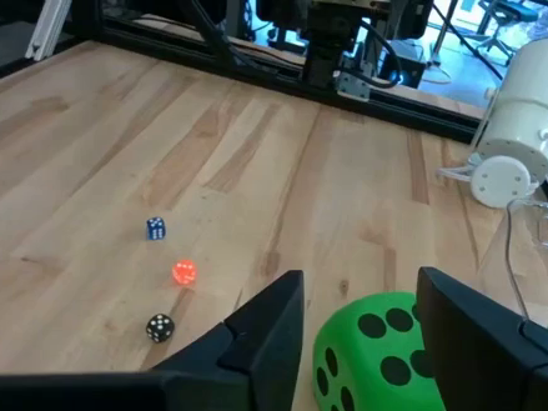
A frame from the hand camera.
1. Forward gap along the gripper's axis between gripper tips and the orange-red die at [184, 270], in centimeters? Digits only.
19.1
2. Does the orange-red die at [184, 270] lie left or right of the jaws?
left
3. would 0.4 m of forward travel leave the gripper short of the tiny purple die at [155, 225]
No.
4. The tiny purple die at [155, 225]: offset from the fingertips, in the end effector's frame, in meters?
left: 0.158, down: 0.067, forward: 0.228
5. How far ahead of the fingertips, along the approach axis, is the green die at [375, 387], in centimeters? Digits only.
7.0
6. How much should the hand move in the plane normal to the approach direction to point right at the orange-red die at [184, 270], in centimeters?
left: 12.4, down: 9.1
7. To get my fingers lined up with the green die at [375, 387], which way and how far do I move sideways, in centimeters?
right: 1.3
